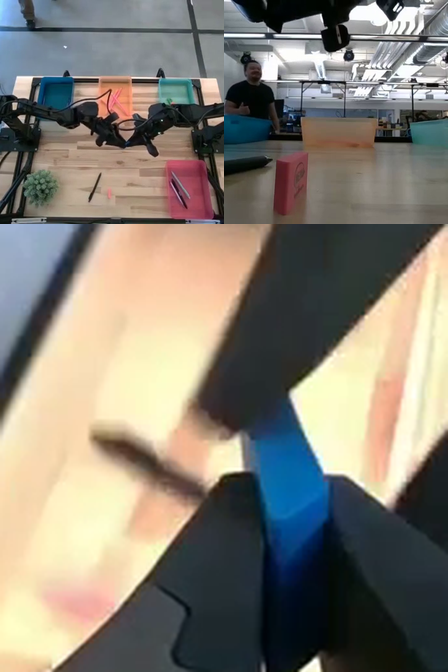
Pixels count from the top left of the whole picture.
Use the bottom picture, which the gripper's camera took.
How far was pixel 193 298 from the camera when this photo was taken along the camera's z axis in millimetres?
517

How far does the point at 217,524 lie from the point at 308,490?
11 mm

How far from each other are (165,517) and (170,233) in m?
0.220

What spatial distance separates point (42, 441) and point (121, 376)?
0.194ft

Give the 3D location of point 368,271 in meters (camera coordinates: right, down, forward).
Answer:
(0.017, -0.021, 0.099)

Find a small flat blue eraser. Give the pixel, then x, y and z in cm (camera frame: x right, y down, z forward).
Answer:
(282, 532), at (0.6, 0.9, 9.1)

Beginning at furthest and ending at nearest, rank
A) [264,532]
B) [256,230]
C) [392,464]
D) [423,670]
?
[256,230]
[392,464]
[264,532]
[423,670]

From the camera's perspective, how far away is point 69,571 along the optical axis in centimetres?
43.0

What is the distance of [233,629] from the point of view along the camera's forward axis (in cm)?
6.8

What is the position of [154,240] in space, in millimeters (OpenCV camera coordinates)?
(-47, -140, 561)

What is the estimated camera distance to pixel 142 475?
45.1cm

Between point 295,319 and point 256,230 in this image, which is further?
point 256,230

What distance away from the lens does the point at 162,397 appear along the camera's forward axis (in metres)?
0.479

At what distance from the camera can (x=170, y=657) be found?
0.064m

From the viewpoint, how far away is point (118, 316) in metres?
0.525

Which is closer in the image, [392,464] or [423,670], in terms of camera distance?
[423,670]

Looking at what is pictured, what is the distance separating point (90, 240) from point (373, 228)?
0.508 metres

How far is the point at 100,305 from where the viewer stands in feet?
1.760
